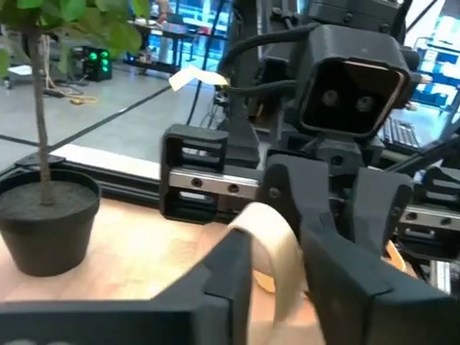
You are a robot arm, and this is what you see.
**Question:** How far is the dark pot at (45, 239) from the fingertips, broken down into sideways, up-down and forward-back in cm? Answer in JSON. Count right and up and forward as positive.
**Answer:** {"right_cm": -23.4, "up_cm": -12.9, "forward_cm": 20.3}

